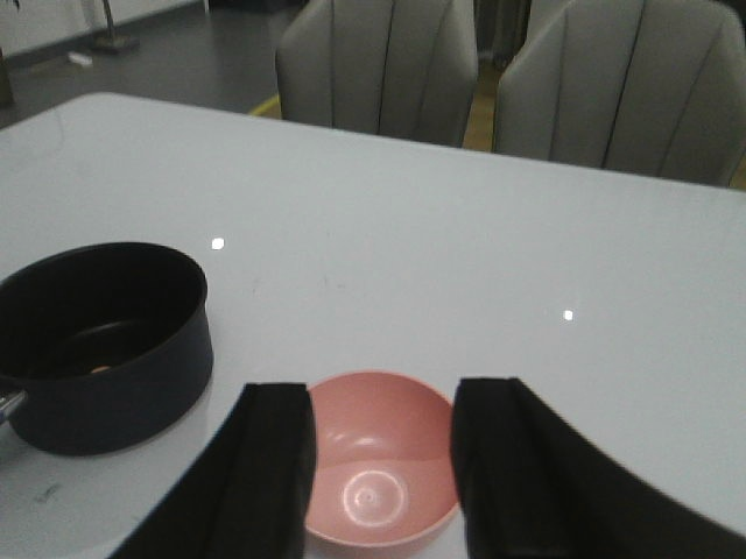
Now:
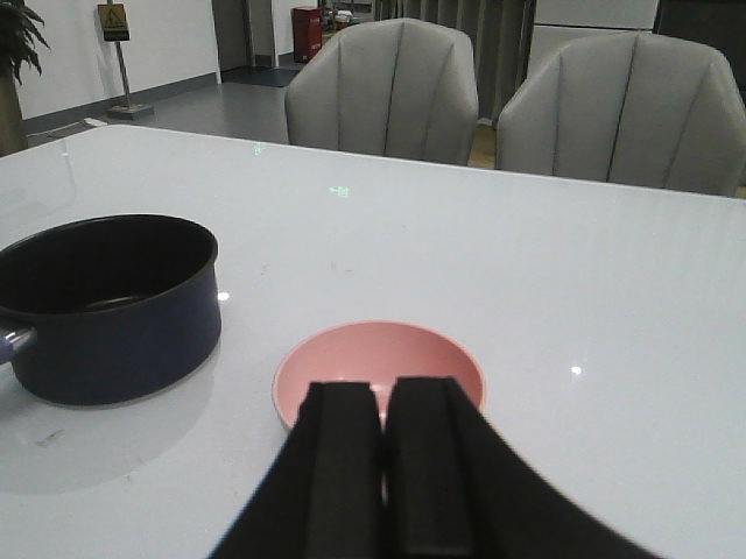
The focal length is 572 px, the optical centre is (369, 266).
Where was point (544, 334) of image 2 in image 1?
[537, 363]
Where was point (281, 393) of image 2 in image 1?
hidden
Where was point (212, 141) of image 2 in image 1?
[200, 115]
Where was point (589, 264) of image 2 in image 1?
[584, 275]
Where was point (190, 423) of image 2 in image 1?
hidden
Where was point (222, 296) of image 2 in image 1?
[213, 317]
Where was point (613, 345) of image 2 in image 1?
[604, 376]
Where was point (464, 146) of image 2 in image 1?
[462, 112]
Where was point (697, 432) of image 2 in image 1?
[681, 481]
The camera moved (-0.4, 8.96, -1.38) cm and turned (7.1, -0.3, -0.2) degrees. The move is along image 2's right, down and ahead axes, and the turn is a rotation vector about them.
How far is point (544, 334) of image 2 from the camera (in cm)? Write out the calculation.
Same point in image 1: (537, 363)
Lens distortion: small
Without the rotation = (537, 363) rotated by (-7.1, 0.3, 0.2) degrees = (545, 439)
Shift in y = 439 − 334 = 105 px
Pixels from centre = 439 − 266 = 173 px
Depth = (focal length × move down − pixels from centre × move ahead) / shift = (572 × 8.96 − 173 × (-1.38)) / 105 = (5125.12 − (-238.74)) / 105 = 5363.86 / 105 = 51.1 cm
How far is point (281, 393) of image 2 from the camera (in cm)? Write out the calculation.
Same point in image 1: hidden, so can't triangulate
Depth by eye ≈ 36.3 cm
